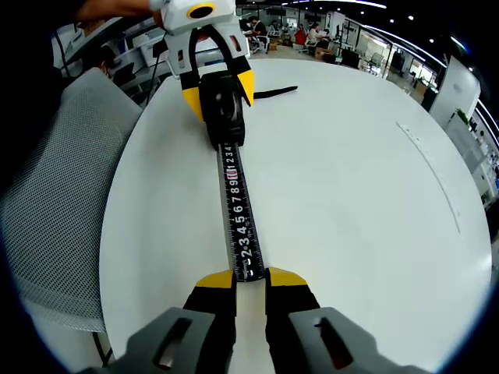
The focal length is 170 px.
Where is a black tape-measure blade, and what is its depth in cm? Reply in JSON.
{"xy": [248, 268], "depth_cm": 11.5}
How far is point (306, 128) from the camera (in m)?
0.217
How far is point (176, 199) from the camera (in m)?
0.163
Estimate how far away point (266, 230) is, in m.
0.144
